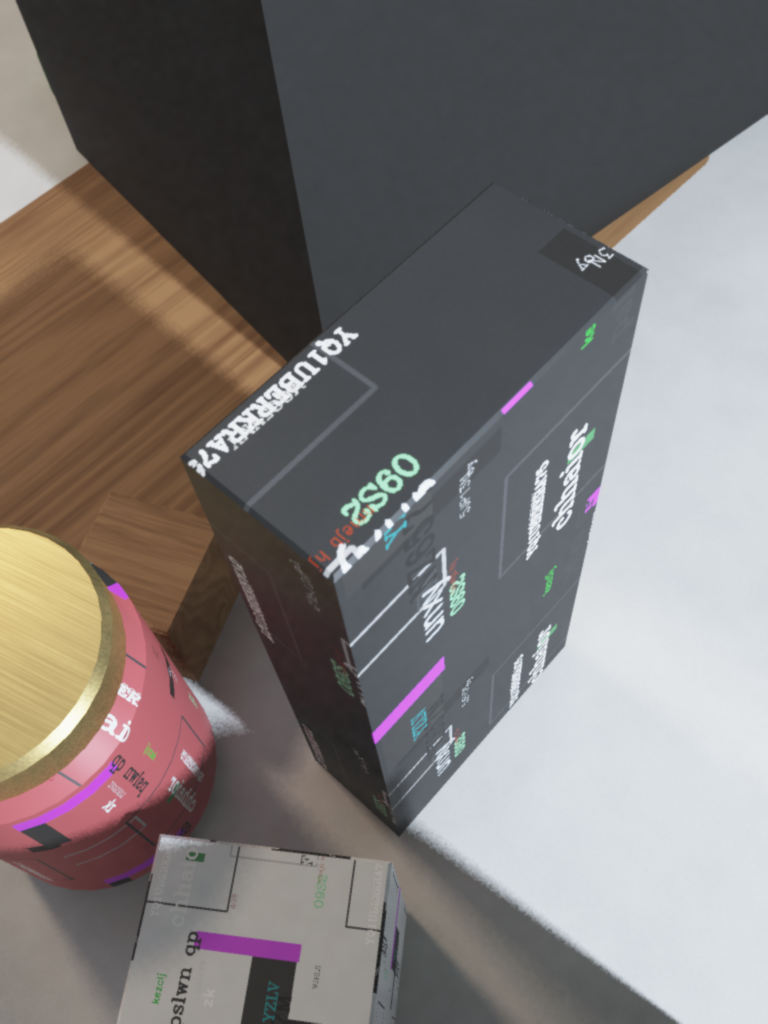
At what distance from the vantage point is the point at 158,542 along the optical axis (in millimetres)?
323

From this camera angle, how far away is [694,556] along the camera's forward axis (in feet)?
1.159

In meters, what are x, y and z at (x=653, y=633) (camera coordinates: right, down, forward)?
(0.090, 0.040, 0.340)

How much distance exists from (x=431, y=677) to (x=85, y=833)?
10.0cm

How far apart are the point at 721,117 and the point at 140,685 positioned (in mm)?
343

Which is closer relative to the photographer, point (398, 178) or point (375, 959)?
point (375, 959)

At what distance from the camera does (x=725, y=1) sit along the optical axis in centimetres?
37.4

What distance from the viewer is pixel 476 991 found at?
11.45 inches

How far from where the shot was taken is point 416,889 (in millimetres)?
305

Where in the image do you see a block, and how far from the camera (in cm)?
(166, 574), 31.7 cm

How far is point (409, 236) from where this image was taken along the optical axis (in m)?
0.346

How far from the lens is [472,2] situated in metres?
0.291

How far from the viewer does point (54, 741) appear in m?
0.223

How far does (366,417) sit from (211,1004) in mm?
141

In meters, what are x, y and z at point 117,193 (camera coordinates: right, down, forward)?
(-0.120, -0.143, 0.461)

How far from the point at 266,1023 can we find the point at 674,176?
36.7 centimetres

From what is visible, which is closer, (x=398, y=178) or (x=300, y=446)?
(x=300, y=446)

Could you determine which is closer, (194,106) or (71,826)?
(71,826)
